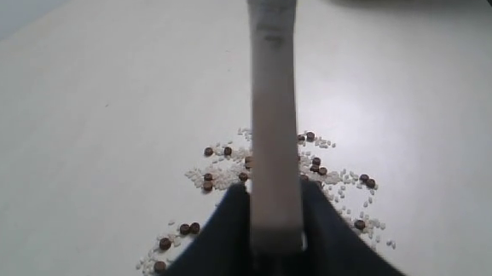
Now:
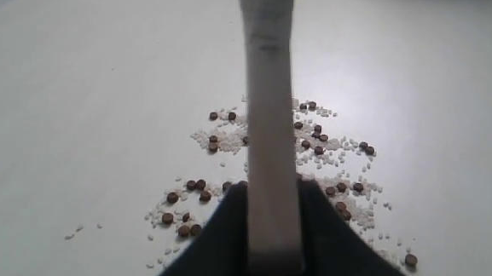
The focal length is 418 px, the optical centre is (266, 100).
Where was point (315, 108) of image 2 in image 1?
[314, 139]
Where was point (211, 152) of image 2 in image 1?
[205, 191]
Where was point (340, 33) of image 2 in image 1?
[338, 58]
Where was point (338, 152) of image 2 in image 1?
[338, 186]
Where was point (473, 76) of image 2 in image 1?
[475, 98]
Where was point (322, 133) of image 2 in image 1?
[321, 166]
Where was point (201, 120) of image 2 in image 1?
[196, 157]
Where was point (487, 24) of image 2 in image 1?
[487, 43]
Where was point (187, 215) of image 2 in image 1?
hidden
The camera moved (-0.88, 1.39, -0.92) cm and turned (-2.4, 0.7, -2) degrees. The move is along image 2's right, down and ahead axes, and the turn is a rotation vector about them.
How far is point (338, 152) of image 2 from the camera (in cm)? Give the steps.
In image 1: (338, 186)
Lens distortion: small
Corrected for the turn = (338, 186) rotated by (2.4, -0.7, 2) degrees = (330, 170)
Disparity in y = 170 - 152 = 18 px
Pixels from centre = 170 - 100 = 70 px
Depth = (focal length · move down - pixels from centre · move ahead) / disparity = (418 · 1.39 - 70 · (-0.92)) / 18 = (581.02 - (-64.4)) / 18 = 645.42 / 18 = 35.9 cm
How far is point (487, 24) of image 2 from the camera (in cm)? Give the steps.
In image 1: (487, 43)
Lens distortion: small
Corrected for the turn = (487, 43) rotated by (2.4, -0.7, 2) degrees = (484, 33)
Disparity in y = 33 - 24 = 9 px, too small to triangulate
Depth by eye ≈ 63.2 cm
